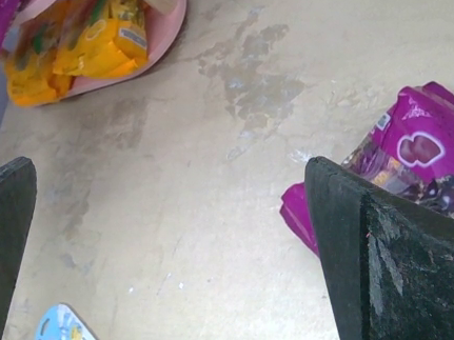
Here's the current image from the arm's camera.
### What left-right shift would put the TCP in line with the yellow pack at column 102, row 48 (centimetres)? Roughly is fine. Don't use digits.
left: nine centimetres

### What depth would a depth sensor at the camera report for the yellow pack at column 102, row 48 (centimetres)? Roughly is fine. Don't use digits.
fifty-eight centimetres

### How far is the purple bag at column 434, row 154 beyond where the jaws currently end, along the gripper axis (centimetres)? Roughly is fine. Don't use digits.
eight centimetres

